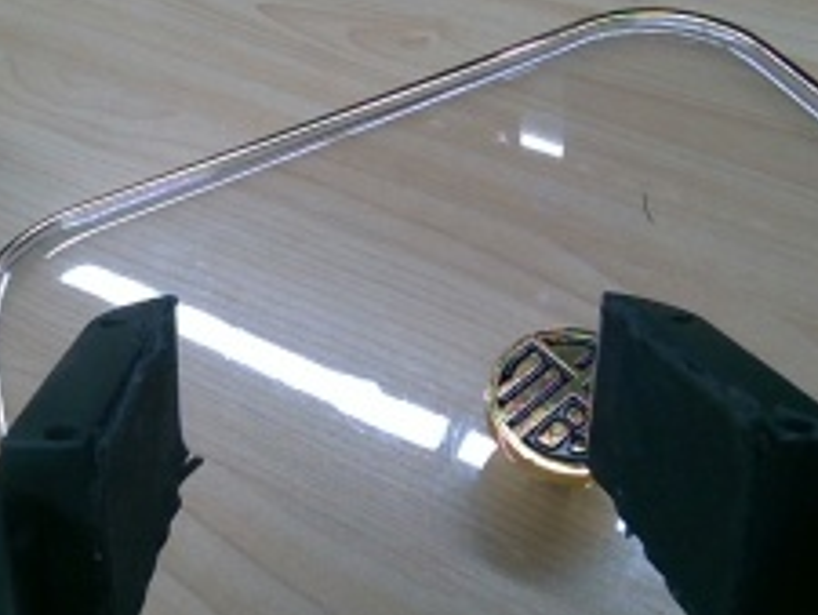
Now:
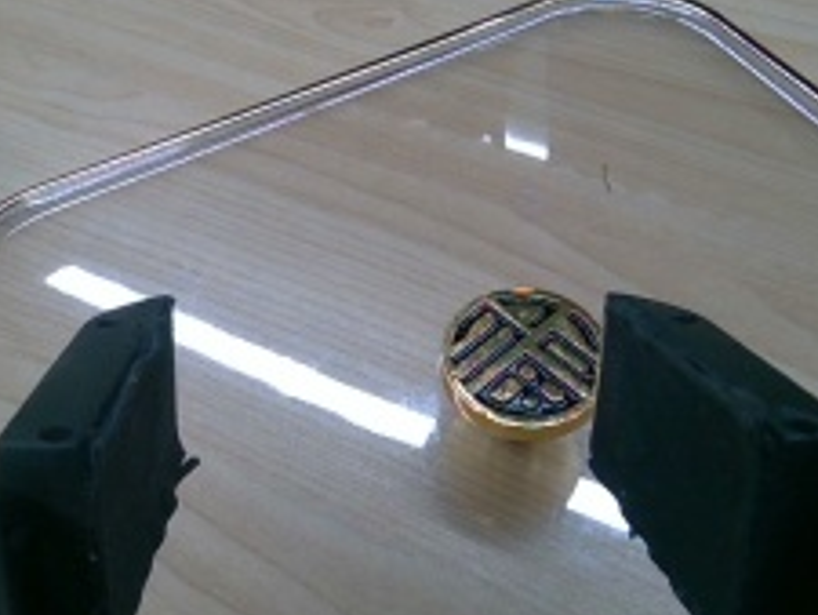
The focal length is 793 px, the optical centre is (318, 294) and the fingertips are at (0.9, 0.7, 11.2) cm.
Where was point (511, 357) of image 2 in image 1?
[558, 400]
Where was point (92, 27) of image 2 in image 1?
[126, 44]
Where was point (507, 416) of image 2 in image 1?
[554, 461]
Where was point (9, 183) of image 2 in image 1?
[44, 204]
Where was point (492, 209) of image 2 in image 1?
[531, 237]
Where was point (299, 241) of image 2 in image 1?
[336, 268]
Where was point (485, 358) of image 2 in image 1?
[531, 400]
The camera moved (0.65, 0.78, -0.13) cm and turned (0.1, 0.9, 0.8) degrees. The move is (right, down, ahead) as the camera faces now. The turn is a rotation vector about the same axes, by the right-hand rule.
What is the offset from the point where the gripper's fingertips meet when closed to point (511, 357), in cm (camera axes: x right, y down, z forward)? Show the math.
Same point in image 1: (558, 400)
Lens distortion: small
With the camera's turn undone = (558, 400) rotated by (-0.1, -0.9, -0.8) degrees = (546, 398)
Disparity in y = 398 - 357 = 41 px
Pixels from centre = 398 - 294 = 104 px
Depth = (focal length × move down - pixels from centre × move ahead) / disparity = (793 × 0.78 - 104 × (-0.13)) / 41 = (618.54 - (-13.52)) / 41 = 632.06 / 41 = 15.4 cm
Right of the camera = (x - centre x) × depth / focal length = (511 - 318) × 15.4 / 793 = 3.7 cm
Down from the camera = (y - centre y) × depth / focal length = (357 - 294) × 15.4 / 793 = 1.2 cm
Offset = (right, down, depth) - fingertips = (3.7, 1.2, 15.4) - (0.9, 0.7, 11.2) = (2.8, 0.5, 4.2) cm
Is that point where the fingertips would close? no
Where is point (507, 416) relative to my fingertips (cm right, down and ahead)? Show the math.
Same point in image 1: (554, 461)
Lens distortion: small
With the camera's turn undone = (554, 461) rotated by (-0.1, -0.9, -0.8) degrees = (543, 458)
Disparity in y = 458 - 416 = 42 px
Pixels from centre = 458 - 294 = 164 px
Depth = (focal length × move down - pixels from centre × move ahead) / disparity = (793 × 0.78 - 164 × (-0.13)) / 42 = (618.54 - (-21.32)) / 42 = 639.86 / 42 = 15.2 cm
Right of the camera = (x - centre x) × depth / focal length = (507 - 318) × 15.2 / 793 = 3.6 cm
Down from the camera = (y - centre y) × depth / focal length = (416 - 294) × 15.2 / 793 = 2.3 cm
Offset = (right, down, depth) - fingertips = (3.6, 2.3, 15.2) - (0.9, 0.7, 11.2) = (2.7, 1.6, 4.0) cm
Is that point where the fingertips would close? no
